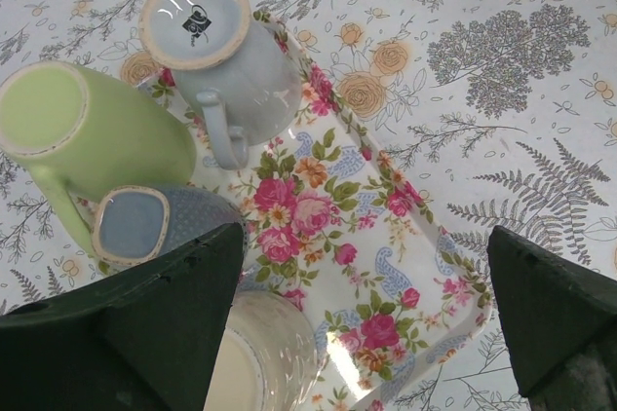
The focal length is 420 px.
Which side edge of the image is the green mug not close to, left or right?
Right.

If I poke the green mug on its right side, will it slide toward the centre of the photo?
No.

